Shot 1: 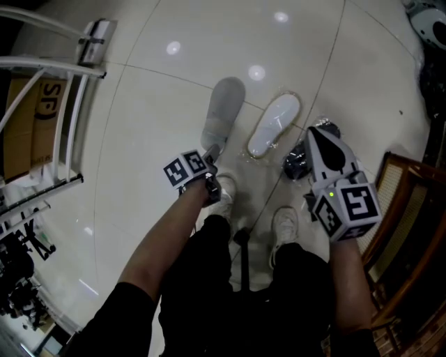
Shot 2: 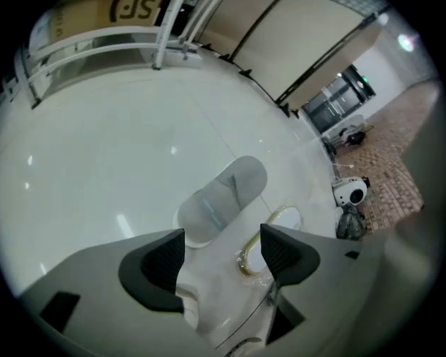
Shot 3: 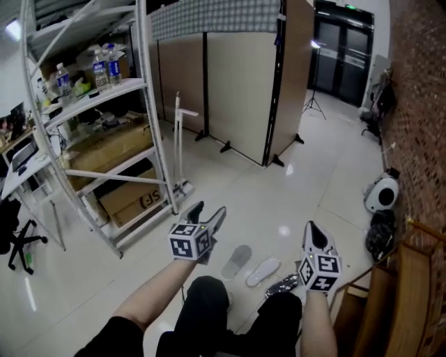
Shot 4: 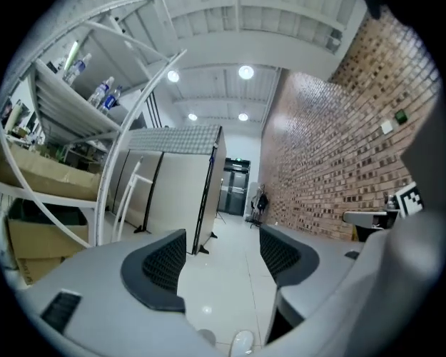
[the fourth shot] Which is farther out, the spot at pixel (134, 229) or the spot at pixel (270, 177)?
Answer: The spot at pixel (270, 177).
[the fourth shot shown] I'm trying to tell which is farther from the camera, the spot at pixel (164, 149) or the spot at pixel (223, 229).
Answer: The spot at pixel (223, 229).
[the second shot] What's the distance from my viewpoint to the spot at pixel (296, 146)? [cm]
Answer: ~70.4 cm.
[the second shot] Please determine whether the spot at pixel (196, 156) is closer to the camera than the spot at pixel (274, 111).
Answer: Yes.
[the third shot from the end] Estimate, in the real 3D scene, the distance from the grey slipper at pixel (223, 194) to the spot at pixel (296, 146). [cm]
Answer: ~77.7 cm.
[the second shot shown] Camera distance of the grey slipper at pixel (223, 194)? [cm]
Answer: ~24.9 cm.
